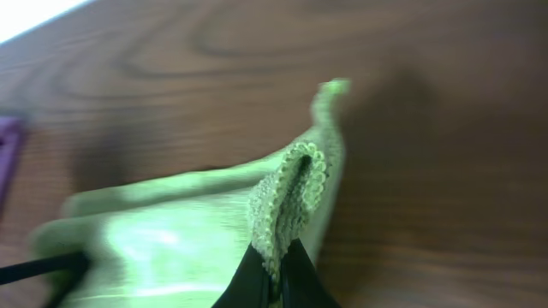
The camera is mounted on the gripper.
| depth of the cloth @ column 189, row 239 | 177 mm. |
| direct distance point column 489, row 276–the cloth @ column 189, row 239 | 157 mm. |
| direct distance point column 134, row 58–point column 400, row 172 | 246 mm. |
| depth difference (point column 104, row 97 farther than point column 489, row 276) | 148 mm. |
| d_depth(point column 199, row 78, point column 467, row 50) | 77 mm. |
| greater camera distance (point column 53, row 139, point column 400, row 172) | Point column 53, row 139. |
| point column 134, row 58 camera range | 257 mm. |
| line length point column 467, row 50 to point column 199, row 78 | 173 mm. |
